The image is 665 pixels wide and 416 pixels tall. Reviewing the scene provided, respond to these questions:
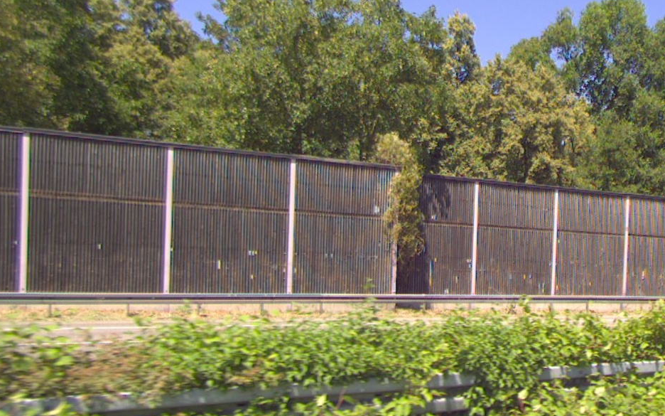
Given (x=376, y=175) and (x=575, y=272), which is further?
(x=575, y=272)

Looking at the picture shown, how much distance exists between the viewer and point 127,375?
4589 millimetres

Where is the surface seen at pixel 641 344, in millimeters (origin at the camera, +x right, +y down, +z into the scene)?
(2895, 1219, 6127)

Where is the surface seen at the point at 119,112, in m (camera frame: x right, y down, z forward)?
(-9.29, -4.01, 34.67)

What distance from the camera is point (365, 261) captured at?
26338 mm

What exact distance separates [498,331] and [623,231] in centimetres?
2870

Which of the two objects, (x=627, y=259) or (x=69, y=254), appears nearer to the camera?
(x=69, y=254)

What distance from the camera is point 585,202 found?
30.9 metres

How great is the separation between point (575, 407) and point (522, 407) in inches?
20.0

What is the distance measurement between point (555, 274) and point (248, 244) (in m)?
13.9

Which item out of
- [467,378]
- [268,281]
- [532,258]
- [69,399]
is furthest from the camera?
[532,258]

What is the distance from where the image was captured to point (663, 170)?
4738 centimetres

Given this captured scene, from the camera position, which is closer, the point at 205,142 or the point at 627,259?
the point at 205,142

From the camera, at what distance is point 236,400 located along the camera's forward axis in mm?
4784

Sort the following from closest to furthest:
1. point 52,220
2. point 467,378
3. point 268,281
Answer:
point 467,378
point 52,220
point 268,281

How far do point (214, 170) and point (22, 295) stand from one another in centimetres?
698

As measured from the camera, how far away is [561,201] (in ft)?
100

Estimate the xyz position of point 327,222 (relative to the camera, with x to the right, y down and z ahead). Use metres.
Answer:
(-0.09, 0.51, 26.06)

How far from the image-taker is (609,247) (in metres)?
31.1

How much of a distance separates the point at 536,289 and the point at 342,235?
9.74 metres

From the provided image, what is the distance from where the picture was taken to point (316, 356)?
5.00 m

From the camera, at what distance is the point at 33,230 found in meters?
23.8

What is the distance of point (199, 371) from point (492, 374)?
7.24ft
